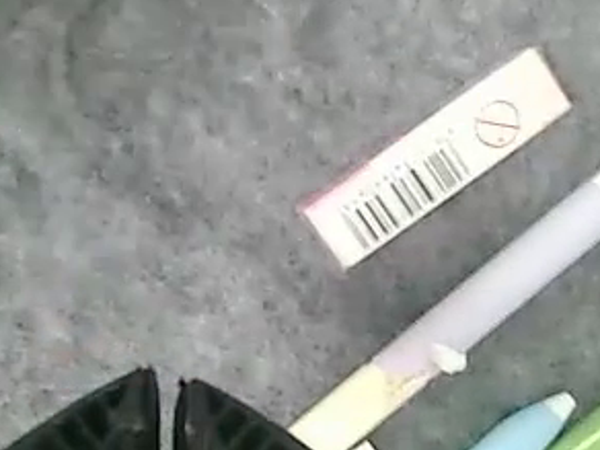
Input: how long is the thing, the pink-white barcoded box at pixel (438,159)
No need to be exact.
Output: approximately 6cm
